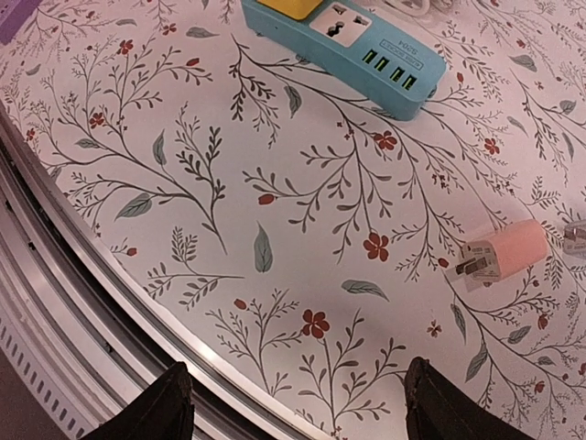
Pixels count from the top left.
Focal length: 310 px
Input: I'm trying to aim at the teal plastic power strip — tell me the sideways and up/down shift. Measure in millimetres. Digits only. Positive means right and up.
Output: +42, +114
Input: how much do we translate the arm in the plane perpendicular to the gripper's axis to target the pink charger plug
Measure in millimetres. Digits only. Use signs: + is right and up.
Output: +114, +3
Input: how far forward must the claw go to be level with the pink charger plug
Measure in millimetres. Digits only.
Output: 65
